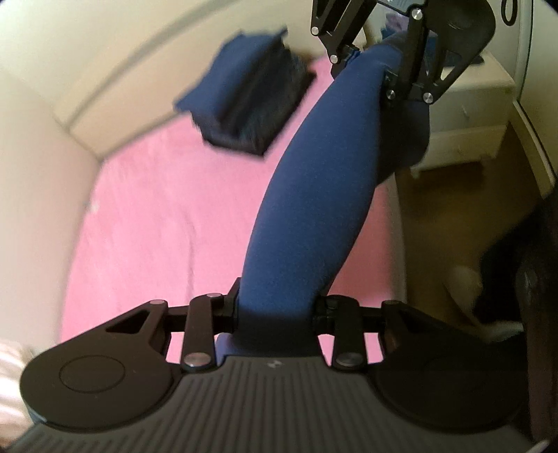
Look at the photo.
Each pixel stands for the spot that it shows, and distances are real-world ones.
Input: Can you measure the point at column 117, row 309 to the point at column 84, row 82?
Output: 990 millimetres
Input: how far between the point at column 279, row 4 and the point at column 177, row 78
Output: 478 millimetres
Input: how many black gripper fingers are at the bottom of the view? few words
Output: Two fingers
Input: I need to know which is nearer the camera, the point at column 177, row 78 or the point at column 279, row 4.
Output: The point at column 279, row 4
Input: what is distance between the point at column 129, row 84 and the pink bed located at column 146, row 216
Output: 579 millimetres
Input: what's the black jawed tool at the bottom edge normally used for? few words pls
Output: Gripping and holding objects
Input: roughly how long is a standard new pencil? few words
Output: About 19 cm
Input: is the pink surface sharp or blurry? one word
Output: Blurry
